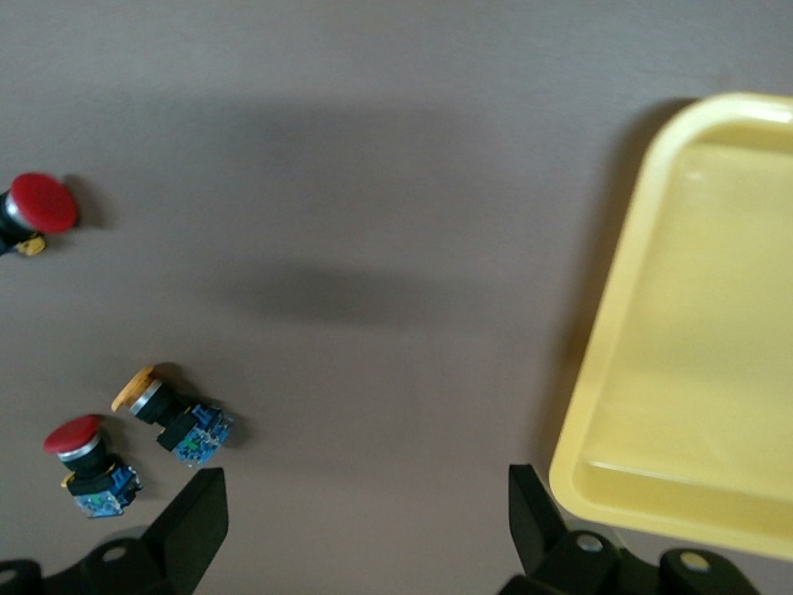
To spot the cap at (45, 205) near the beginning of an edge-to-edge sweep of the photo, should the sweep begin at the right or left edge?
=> left
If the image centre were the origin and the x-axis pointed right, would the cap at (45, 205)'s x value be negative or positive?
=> negative
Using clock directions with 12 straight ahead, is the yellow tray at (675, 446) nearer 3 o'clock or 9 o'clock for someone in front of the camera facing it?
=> 9 o'clock
